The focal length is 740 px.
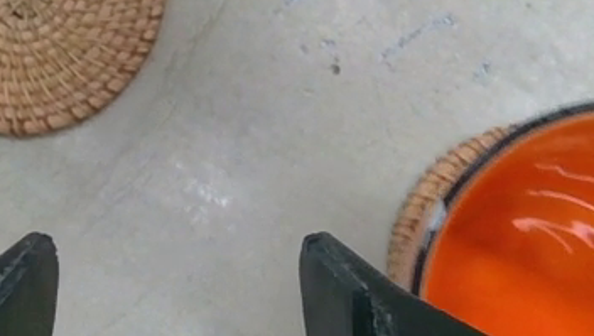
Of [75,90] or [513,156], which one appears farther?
[75,90]

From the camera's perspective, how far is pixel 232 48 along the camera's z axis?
26.5 cm

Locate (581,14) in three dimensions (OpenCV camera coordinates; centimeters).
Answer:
(9.3, -5.1, 26.1)

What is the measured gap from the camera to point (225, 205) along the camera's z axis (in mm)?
255

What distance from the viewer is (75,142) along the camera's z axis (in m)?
0.26

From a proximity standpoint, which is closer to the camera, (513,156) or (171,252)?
(513,156)

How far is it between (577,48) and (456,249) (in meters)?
0.08

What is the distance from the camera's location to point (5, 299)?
0.10 metres

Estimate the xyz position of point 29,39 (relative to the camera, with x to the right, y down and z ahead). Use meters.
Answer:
(-0.101, -0.048, 0.264)

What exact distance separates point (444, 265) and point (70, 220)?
0.13 metres

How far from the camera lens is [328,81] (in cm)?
26.1

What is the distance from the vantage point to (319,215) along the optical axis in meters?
0.25

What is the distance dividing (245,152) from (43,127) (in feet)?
0.24

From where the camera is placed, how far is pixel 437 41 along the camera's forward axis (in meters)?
0.26

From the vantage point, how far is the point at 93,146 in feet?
0.86

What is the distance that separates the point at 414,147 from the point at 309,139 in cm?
3.5

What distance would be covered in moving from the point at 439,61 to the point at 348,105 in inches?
1.34

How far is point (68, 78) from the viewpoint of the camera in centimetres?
26.0

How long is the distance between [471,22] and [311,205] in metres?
0.08

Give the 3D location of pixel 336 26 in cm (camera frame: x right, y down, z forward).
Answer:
(1.3, -5.0, 26.4)
